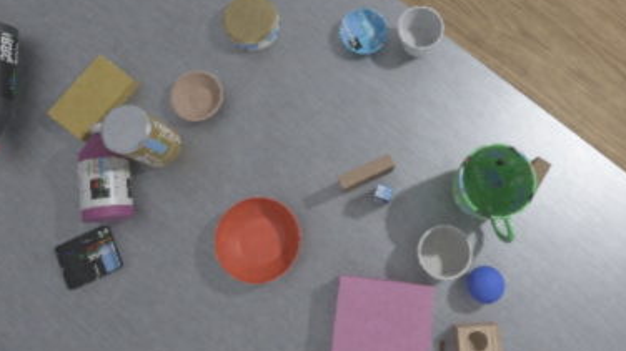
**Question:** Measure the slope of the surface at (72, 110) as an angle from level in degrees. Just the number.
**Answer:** 0

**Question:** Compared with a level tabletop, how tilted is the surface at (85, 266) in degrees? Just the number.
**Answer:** 0

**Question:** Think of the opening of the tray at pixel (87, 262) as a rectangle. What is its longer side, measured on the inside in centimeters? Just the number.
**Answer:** 7.7

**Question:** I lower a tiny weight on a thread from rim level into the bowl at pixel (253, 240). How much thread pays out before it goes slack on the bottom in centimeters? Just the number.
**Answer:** 3.5

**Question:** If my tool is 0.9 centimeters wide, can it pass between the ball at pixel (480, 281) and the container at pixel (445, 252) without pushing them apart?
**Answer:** Yes.

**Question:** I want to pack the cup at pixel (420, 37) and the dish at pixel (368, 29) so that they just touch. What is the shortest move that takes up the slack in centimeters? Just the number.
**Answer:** 2.1

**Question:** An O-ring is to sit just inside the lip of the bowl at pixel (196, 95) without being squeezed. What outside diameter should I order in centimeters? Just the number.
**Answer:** 7.2

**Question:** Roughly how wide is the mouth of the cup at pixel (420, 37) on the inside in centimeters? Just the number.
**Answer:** 6.4

